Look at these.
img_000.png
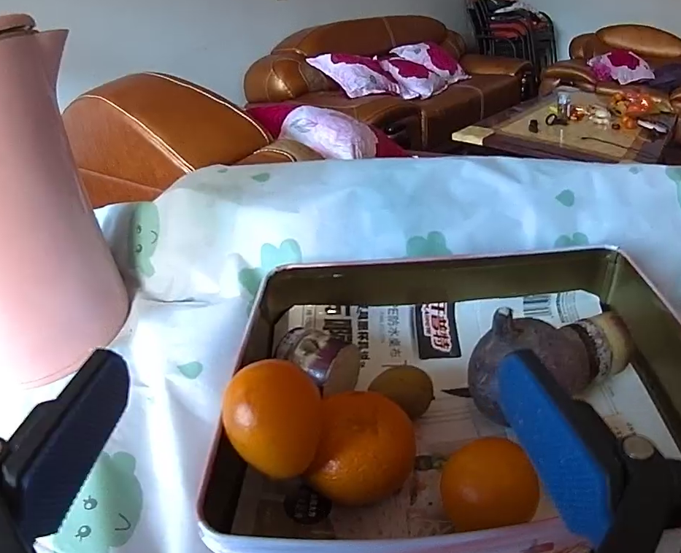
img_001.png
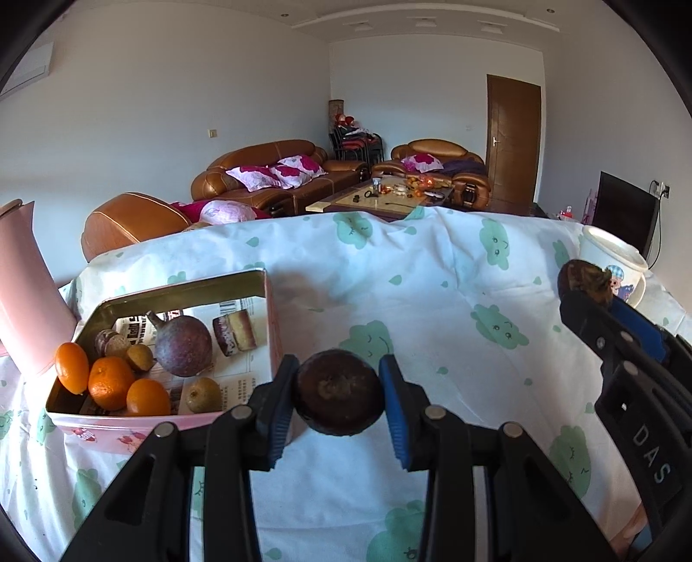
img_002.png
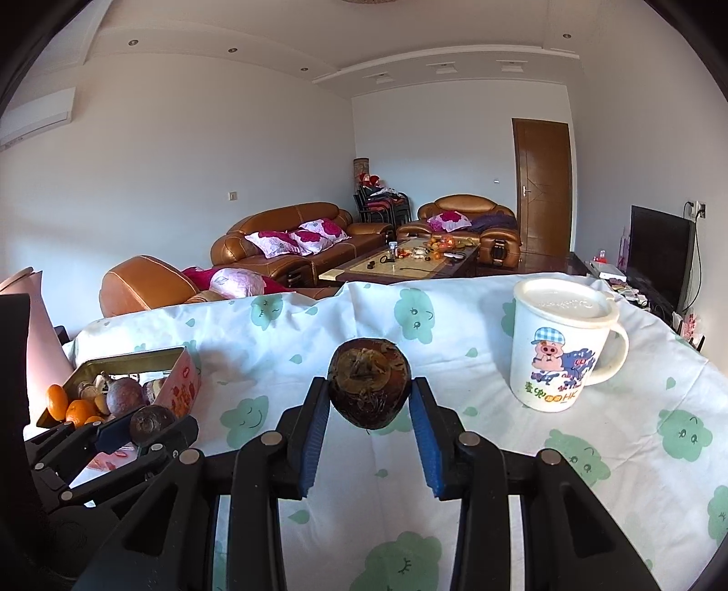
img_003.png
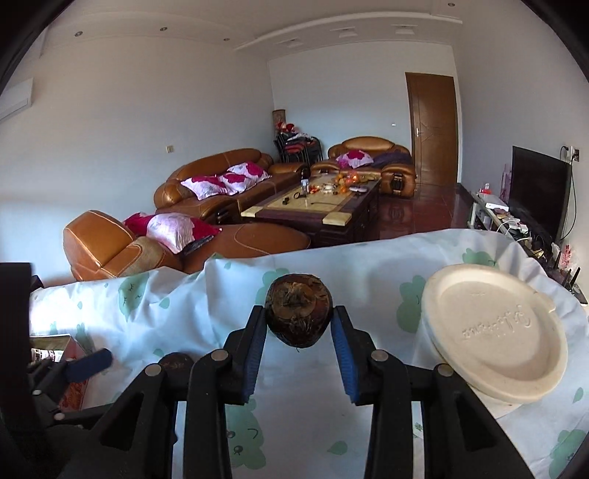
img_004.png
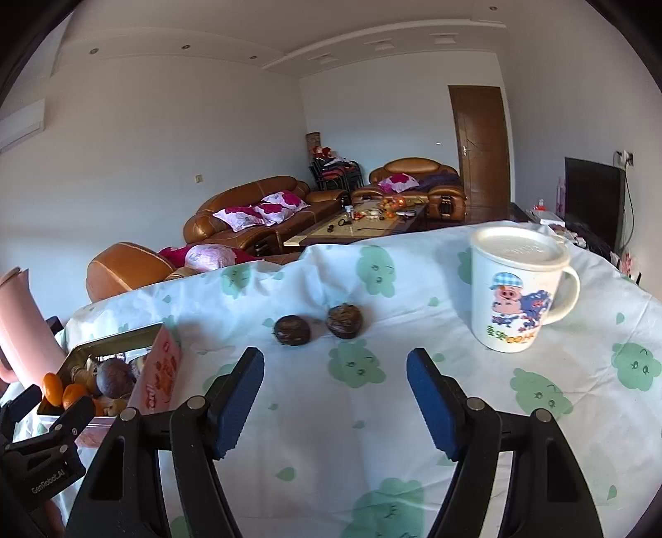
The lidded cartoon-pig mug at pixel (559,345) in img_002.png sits 170 millimetres from the camera.
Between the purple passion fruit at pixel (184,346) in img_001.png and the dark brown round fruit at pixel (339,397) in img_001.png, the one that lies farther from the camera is the purple passion fruit.
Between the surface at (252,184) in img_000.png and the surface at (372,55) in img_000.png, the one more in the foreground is the surface at (252,184) in img_000.png.
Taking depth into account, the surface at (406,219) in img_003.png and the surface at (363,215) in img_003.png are 1042 millimetres apart.
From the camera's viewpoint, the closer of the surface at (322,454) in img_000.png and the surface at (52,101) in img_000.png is the surface at (322,454) in img_000.png.
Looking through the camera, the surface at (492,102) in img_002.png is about 2974 millimetres away.
